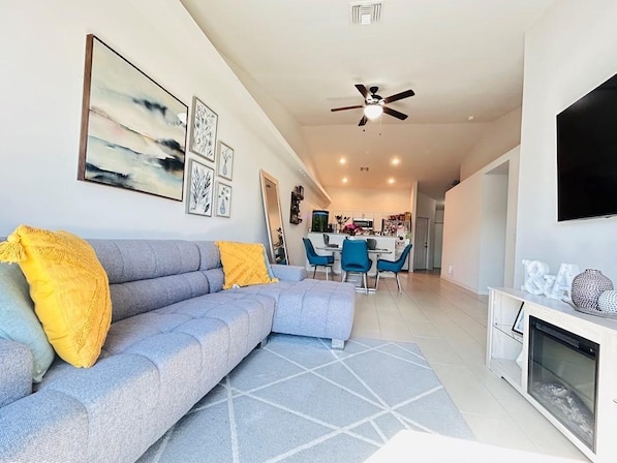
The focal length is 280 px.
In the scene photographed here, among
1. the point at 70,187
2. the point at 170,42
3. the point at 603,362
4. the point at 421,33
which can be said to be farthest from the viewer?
the point at 421,33

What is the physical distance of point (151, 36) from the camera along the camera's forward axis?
2.19m

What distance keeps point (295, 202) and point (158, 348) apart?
540 centimetres

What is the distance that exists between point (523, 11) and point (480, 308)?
3.43 metres

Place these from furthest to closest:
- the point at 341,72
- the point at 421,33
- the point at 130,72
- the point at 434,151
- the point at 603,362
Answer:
the point at 434,151
the point at 341,72
the point at 421,33
the point at 130,72
the point at 603,362

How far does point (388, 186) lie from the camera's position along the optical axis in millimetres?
10127

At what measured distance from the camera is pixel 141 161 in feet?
6.81

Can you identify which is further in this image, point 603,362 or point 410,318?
point 410,318

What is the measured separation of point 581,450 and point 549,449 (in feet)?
0.37

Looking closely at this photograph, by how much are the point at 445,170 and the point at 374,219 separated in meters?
2.93

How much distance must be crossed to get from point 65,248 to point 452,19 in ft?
11.7

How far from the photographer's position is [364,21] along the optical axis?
111 inches

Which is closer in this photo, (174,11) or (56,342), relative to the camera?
(56,342)

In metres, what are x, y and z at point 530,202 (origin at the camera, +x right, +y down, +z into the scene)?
(2.02, -0.26, 2.53)

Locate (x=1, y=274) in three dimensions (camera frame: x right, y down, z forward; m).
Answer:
(-0.97, 0.14, 0.92)

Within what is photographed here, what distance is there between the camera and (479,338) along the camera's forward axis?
2.64 meters

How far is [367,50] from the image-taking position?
10.9ft

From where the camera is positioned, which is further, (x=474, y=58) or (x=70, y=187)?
(x=474, y=58)

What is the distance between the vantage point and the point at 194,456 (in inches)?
43.8

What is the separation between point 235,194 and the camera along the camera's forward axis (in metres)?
3.66

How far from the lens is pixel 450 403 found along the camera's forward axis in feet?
5.08

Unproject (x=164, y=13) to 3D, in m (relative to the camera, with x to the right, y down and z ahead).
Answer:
(-1.03, -1.56, 2.09)

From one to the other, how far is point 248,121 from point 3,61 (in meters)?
2.65
